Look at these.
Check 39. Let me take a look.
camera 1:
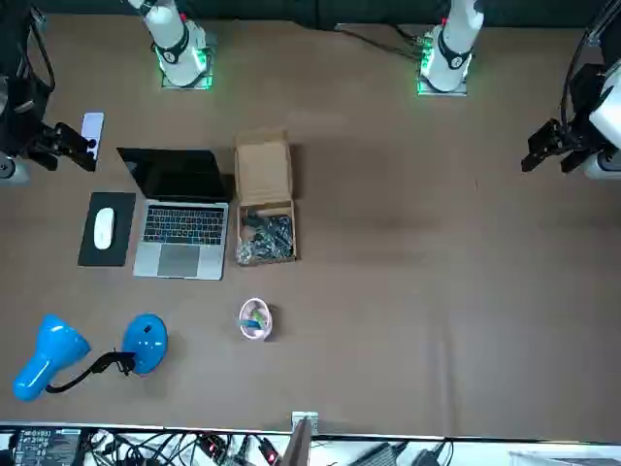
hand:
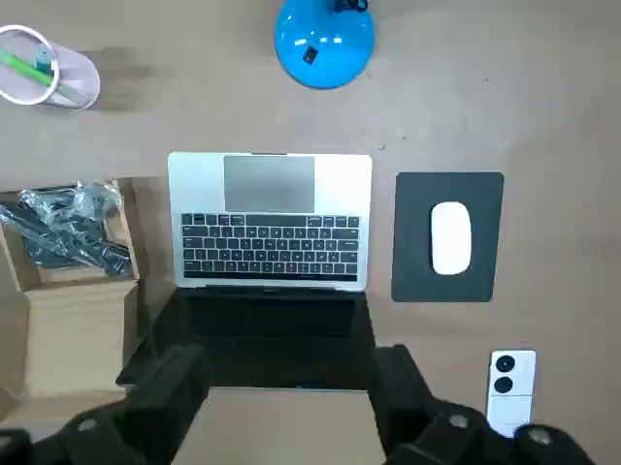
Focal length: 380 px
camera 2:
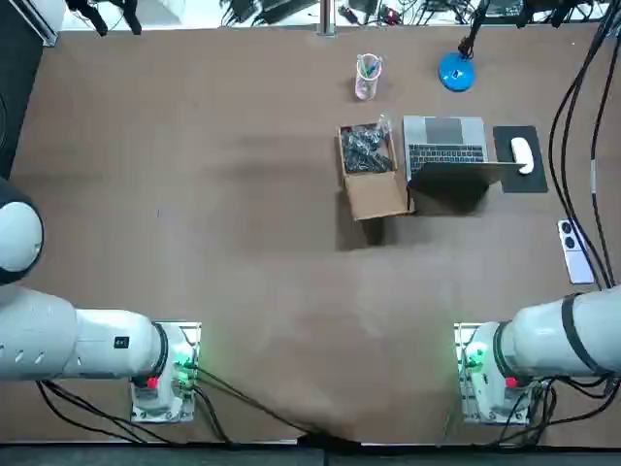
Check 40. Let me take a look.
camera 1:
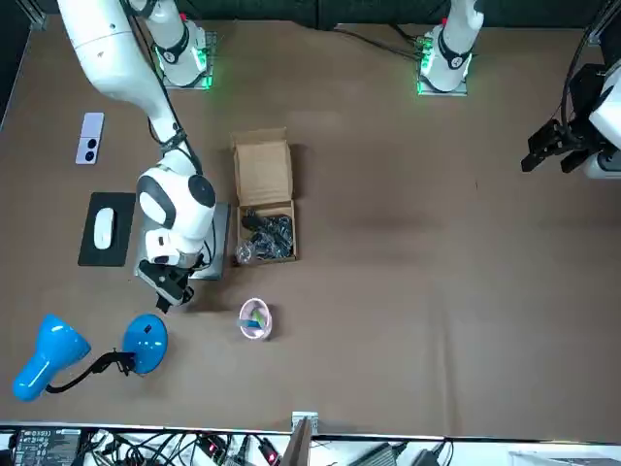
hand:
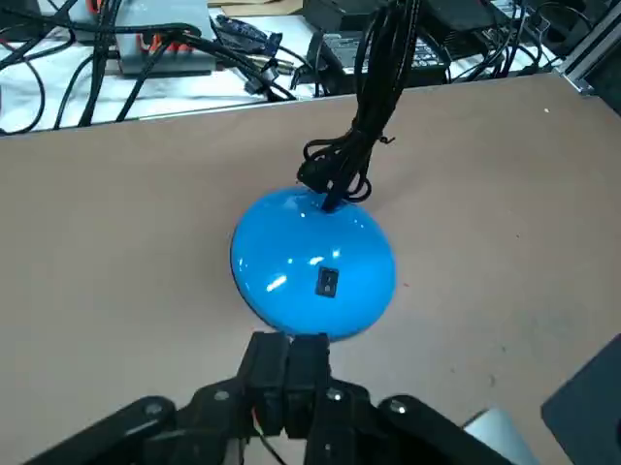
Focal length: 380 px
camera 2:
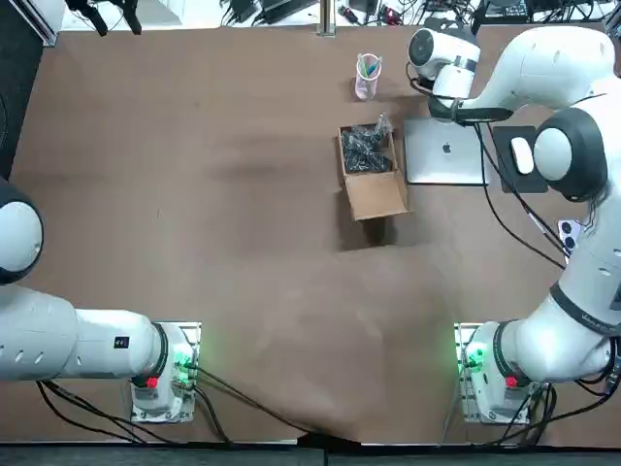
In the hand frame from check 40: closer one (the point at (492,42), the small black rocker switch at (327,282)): the small black rocker switch at (327,282)
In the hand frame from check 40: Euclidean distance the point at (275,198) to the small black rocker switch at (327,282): 9.3 cm
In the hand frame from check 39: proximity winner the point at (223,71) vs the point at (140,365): the point at (140,365)
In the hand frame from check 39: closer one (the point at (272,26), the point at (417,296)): the point at (272,26)
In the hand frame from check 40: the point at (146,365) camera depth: 23.8 cm
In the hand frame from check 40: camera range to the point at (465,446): 8.4 cm
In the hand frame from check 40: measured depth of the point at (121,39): 34.8 cm
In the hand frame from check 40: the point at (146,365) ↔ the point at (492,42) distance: 66.6 cm
